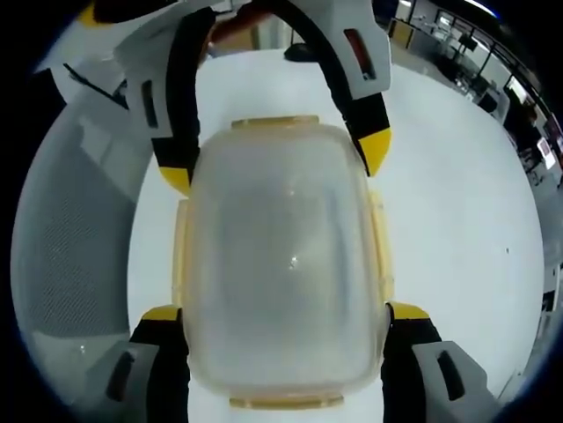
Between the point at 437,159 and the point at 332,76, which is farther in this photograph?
the point at 437,159

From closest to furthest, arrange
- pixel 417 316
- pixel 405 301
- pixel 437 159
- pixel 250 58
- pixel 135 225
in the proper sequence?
pixel 417 316
pixel 405 301
pixel 135 225
pixel 437 159
pixel 250 58

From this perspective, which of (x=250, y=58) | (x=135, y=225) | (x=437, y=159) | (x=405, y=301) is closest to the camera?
(x=405, y=301)

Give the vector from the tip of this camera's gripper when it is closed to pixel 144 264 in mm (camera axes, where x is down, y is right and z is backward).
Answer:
(-3, -166, -31)

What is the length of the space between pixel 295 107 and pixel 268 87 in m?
0.07

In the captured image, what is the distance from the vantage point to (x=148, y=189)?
188mm

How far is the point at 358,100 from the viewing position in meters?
0.07

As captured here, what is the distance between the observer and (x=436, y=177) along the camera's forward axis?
0.19 m

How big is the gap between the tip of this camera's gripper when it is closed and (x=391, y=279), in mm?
91

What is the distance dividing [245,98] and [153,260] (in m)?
0.25

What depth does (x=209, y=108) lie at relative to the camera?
23.0cm

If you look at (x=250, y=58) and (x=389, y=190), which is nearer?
(x=389, y=190)

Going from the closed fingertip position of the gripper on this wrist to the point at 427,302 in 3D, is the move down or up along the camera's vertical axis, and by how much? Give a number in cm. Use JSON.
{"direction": "down", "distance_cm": 3.5}

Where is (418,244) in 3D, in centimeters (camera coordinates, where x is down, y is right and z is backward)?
(2.9, 14.2, -16.0)

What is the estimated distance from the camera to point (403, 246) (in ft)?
0.53

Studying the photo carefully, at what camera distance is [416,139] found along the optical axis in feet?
0.68

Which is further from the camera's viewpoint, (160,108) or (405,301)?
(405,301)

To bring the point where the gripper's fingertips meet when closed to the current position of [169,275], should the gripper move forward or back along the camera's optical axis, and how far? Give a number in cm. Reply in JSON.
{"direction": "forward", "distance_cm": 2.8}

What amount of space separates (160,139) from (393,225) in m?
0.20

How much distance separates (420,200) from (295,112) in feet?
0.63

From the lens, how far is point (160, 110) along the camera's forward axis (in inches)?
2.40

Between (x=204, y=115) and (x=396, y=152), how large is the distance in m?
0.27

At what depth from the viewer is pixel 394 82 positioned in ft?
0.87

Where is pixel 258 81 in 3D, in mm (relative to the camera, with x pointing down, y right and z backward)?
(-227, -44, -250)

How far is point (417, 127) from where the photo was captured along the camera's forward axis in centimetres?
21.7

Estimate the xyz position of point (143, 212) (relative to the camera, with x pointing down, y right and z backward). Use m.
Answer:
(-0.005, -0.170, -0.178)
